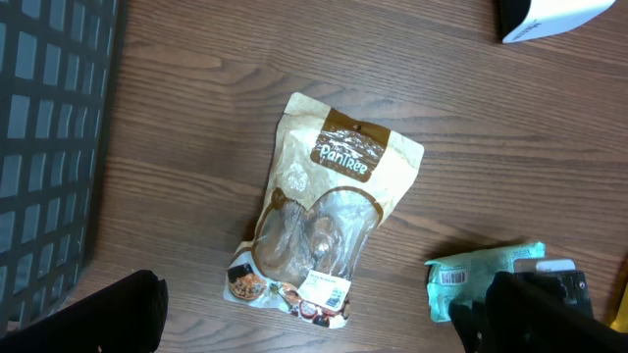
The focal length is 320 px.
For the fingertips to be even with the teal packet, the arm must advance 0.198 metres.
The separation between the fingertips and the brown snack pouch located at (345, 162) measures 0.245 metres.
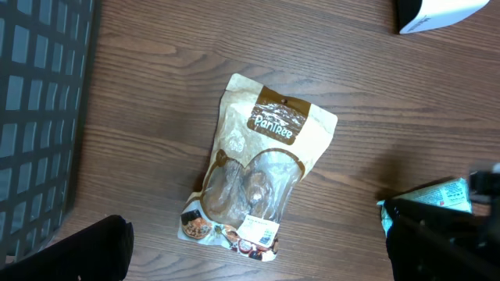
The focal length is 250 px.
For the fingertips to be even with the brown snack pouch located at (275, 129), the arm must advance 0.235 metres.
The separation between the fingertips and the white label located at (258, 230) measures 0.247 metres.
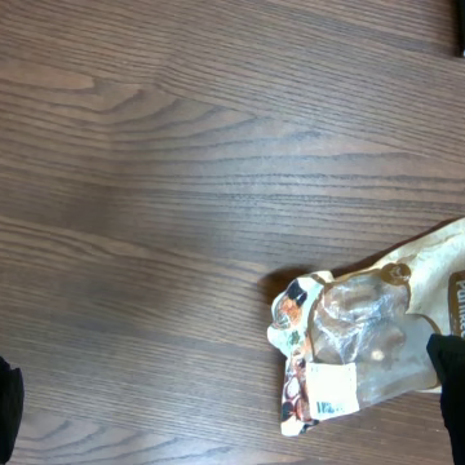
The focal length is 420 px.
For the fingertips to be even with the white label located at (328, 379), the arm must advance 0.177 metres.
The separation between the fingertips and the brown snack pouch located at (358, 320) measures 0.261 metres.
